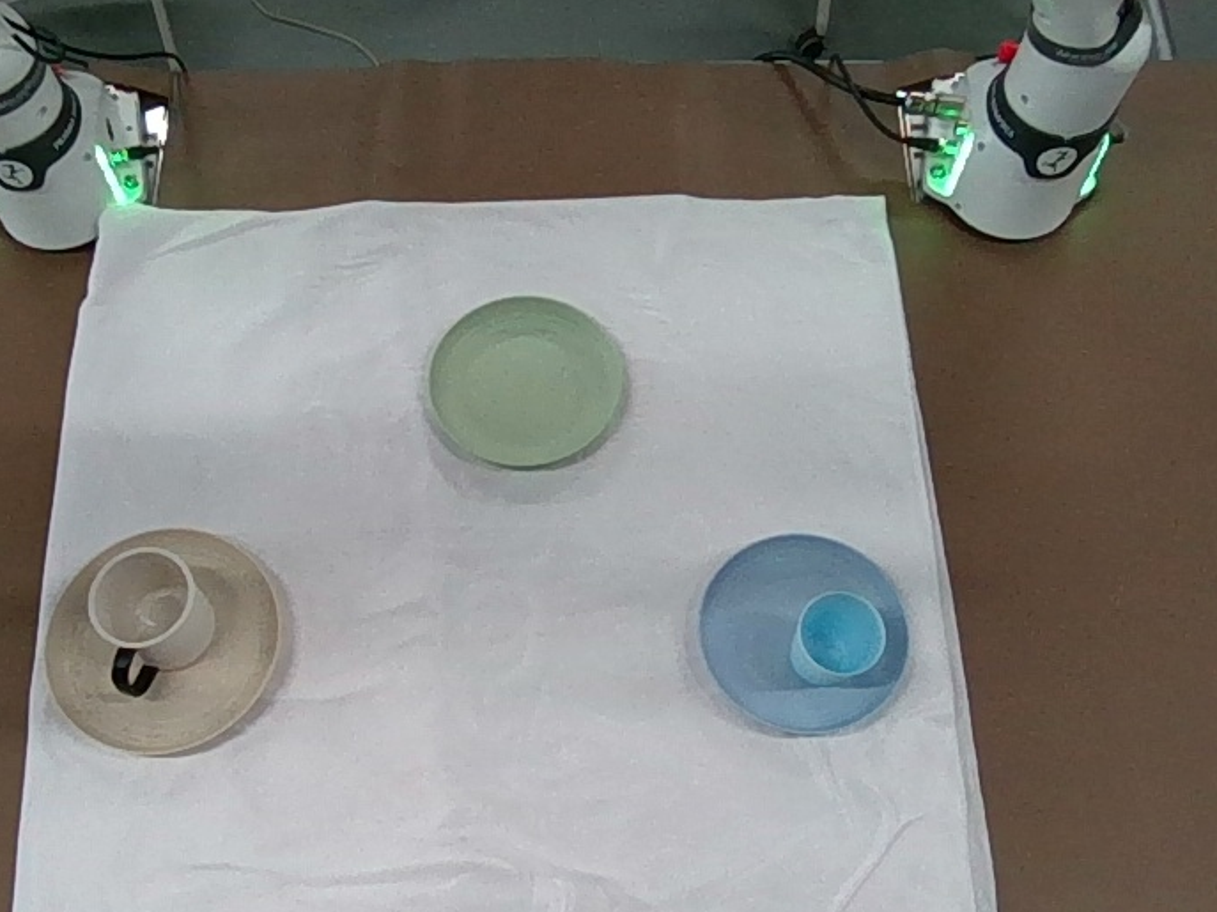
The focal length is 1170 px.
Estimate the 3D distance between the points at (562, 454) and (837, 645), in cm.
32.9
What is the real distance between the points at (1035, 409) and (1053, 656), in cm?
26.7
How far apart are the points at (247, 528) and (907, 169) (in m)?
0.833
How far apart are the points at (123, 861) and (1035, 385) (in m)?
1.013
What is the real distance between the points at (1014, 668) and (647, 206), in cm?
62.3
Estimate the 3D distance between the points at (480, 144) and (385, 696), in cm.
65.6
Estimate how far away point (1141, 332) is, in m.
1.235
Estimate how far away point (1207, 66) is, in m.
1.363
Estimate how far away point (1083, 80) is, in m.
1.072
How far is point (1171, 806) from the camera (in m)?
1.058
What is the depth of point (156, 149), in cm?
134.2
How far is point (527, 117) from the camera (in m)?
1.333
